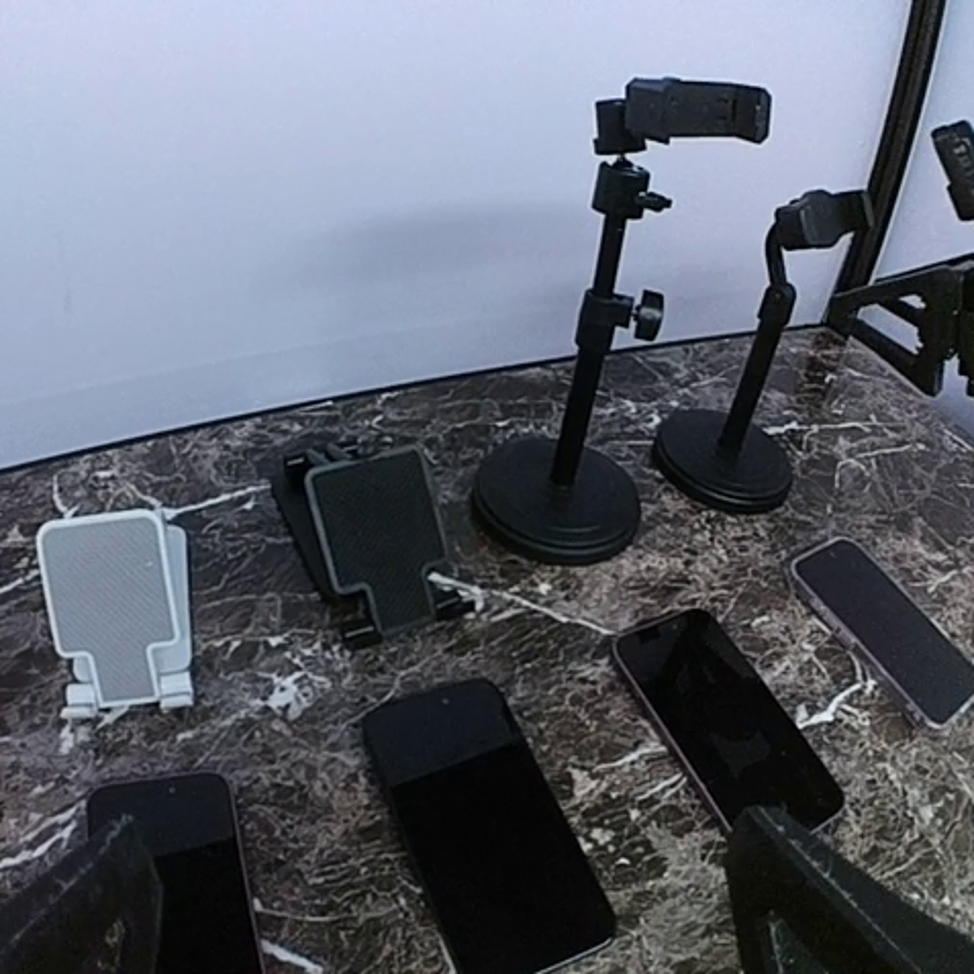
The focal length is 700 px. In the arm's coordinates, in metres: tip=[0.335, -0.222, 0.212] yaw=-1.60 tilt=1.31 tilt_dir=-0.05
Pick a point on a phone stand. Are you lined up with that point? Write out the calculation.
Phone stand: pixel (113, 570)
Spot straight below the gripper: below the picture
Gap right in the picture ≈ -0.145 m
Gap up in the picture ≈ 0.181 m
Picture right, in the arm's axes = (cos(yaw), sin(yaw)) = (cos(-1.60), sin(-1.60)) = (-0.029, -1.000)
Picture up, in the arm's axes = (-sin(yaw), cos(yaw)) = (1.000, -0.029)
Move = gap right * picture right + gap up * picture up = -0.145 * (-0.029, -1.000) + 0.181 * (1.000, -0.029) = (0.185, 0.140) m
New position = tip + move = (0.335, -0.222) + (0.185, 0.140) = (0.520, -0.082) m
Distance to move = sqrt(0.185^2 + 0.140^2) = 0.232 m
Lined up (within 0.02 m)? 0.232 >= 0.02, so no
